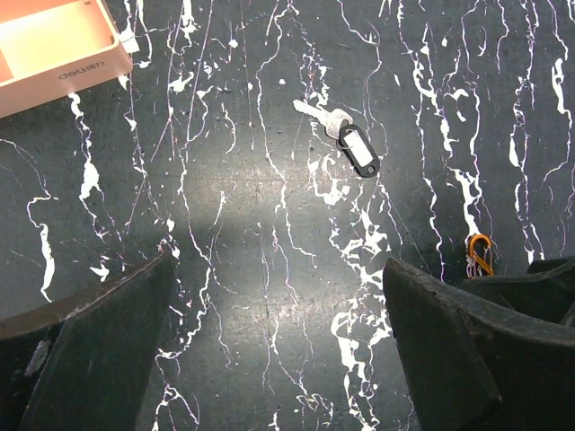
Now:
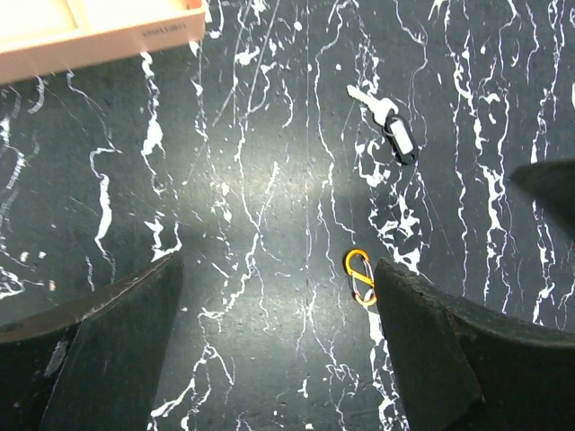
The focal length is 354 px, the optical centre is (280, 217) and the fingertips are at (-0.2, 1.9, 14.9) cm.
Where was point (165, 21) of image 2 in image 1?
[79, 62]
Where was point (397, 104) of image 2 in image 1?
[351, 114]
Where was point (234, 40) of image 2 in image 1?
[165, 68]
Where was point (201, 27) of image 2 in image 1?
[125, 60]
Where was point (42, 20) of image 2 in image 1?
out of view
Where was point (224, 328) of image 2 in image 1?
[183, 367]
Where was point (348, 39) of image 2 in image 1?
[290, 51]
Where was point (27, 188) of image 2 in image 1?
out of view
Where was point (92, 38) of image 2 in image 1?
[11, 86]
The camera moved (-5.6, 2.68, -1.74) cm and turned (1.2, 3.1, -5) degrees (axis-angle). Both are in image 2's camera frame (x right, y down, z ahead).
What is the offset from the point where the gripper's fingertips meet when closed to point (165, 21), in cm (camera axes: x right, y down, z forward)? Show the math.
Match in image 1: (79, 62)
Lens distortion: small
Without the rotation = (79, 62) rotated by (-1.2, -3.1, 5) degrees = (69, 48)
Shift in x = 69 - 165 = -96 px
Pixels from centre = 69 - 280 = -211 px
Depth = (focal length × move right - pixels from centre × move ahead) / shift = (354 × (-5.6) - (-211) × (-1.74)) / (-96) = (-1982.4 - 367.14) / (-96) = -2349.54 / (-96) = 24.5 cm
Right of the camera ≈ -8.1 cm
Down from the camera ≈ -13.8 cm
Offset = (right, down, depth) - fingertips = (-8.1, -13.8, 24.5) - (-0.2, 1.9, 14.9) = (-7.9, -15.7, 9.6) cm
If I closed now, would that point be between the fingertips? no
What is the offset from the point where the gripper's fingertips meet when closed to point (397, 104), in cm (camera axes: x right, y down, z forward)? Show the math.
Match in image 1: (351, 114)
Lens distortion: small
Without the rotation = (351, 114) rotated by (-1.2, -3.1, 5) degrees = (339, 129)
Shift in x = 339 - 397 = -58 px
Pixels from centre = 339 - 280 = 59 px
Depth = (focal length × move right - pixels from centre × move ahead) / shift = (354 × (-5.6) - 59 × (-1.74)) / (-58) = (-1982.4 - (-102.66)) / (-58) = -1879.74 / (-58) = 32.4 cm
Right of the camera ≈ 10.8 cm
Down from the camera ≈ -10.5 cm
Offset = (right, down, depth) - fingertips = (10.8, -10.5, 32.4) - (-0.2, 1.9, 14.9) = (11.0, -12.4, 17.5) cm
If I closed now, would that point be between the fingertips? no
